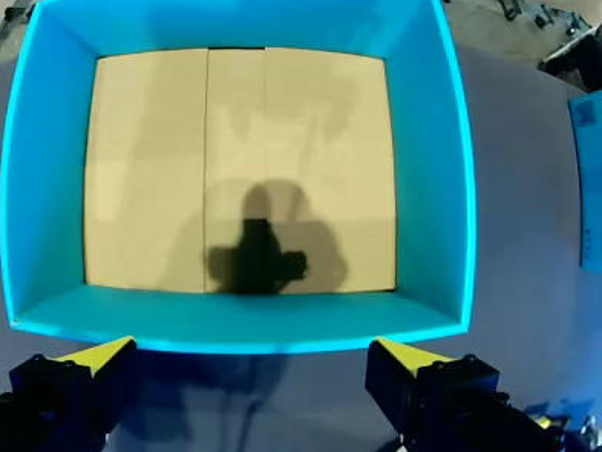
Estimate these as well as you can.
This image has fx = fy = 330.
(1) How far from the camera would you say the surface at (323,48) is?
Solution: 33.6 cm
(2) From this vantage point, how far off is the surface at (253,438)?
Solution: 34.6 cm
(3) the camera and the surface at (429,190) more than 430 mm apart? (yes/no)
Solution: No
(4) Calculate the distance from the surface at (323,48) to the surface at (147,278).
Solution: 32.8 cm
